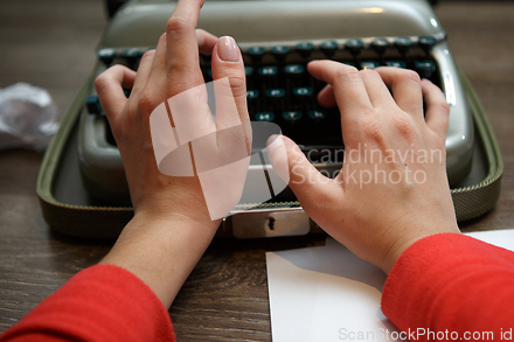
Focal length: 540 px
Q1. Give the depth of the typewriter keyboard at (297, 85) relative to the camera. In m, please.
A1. 0.40 metres.

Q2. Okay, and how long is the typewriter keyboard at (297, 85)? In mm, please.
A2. 250 millimetres.

